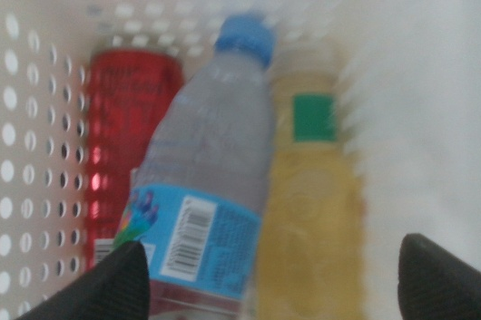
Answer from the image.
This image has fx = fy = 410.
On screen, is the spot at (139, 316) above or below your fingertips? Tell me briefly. In the camera image, the spot at (139, 316) is below the fingertips.
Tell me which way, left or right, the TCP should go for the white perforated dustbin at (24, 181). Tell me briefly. From what I can see, left.
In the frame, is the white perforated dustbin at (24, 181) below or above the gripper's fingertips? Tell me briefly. In the frame, the white perforated dustbin at (24, 181) is above the gripper's fingertips.
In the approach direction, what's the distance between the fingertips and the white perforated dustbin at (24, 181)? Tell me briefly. Still 8.8 cm.
